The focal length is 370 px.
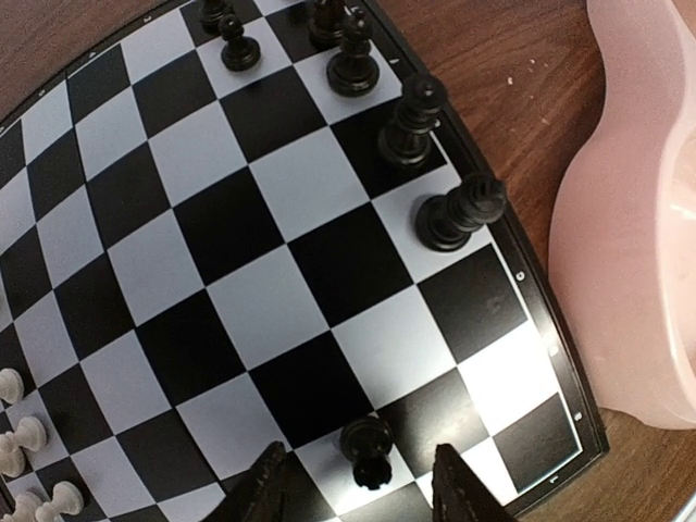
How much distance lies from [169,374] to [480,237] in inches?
4.70

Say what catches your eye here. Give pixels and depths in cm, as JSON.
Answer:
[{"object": "pink dish", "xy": [642, 239], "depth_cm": 9.6}, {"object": "board", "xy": [250, 294], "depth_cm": 11.7}]

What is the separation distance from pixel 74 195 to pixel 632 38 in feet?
0.90

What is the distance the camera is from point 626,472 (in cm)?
13.6

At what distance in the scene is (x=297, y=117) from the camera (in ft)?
0.40

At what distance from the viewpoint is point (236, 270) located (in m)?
0.12

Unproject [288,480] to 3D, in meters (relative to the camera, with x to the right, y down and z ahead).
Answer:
(-0.024, 0.073, 0.113)

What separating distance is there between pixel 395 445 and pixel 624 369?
9.0cm

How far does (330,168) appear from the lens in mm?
122

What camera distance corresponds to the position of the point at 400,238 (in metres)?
0.12

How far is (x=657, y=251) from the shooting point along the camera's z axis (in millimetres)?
91

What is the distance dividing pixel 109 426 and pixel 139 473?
22 mm

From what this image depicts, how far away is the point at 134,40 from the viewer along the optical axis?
0.12 m

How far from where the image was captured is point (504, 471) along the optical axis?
0.12m

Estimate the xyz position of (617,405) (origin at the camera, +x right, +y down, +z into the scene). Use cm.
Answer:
(10.9, 5.6, 12.1)

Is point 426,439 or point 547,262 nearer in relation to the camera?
point 426,439

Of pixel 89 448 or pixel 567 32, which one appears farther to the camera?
pixel 567 32

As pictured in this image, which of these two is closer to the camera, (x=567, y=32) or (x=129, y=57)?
(x=129, y=57)
